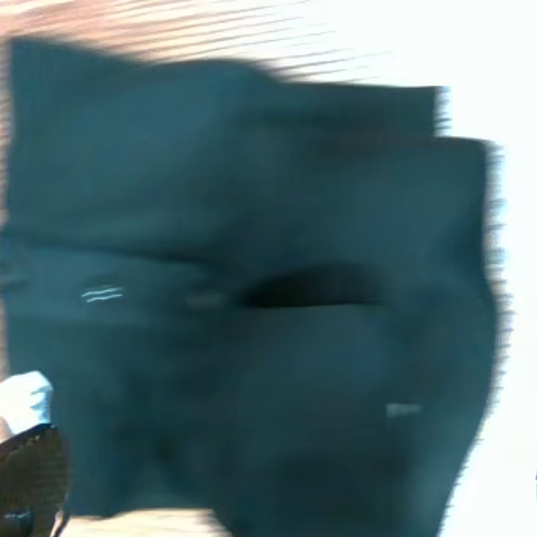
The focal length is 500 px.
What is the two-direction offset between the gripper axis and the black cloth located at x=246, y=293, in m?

0.028 m left, 0.040 m down

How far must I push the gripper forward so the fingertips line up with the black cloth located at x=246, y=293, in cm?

~14.0 cm

